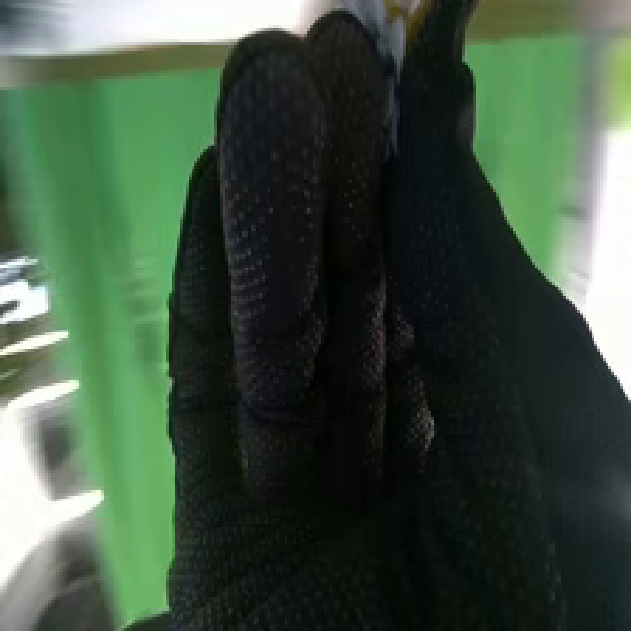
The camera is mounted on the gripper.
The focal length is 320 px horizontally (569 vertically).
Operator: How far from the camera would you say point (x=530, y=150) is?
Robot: about 1.229 m
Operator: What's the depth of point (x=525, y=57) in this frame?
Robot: about 1.180 m
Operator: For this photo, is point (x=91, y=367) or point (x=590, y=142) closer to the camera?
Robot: point (x=91, y=367)
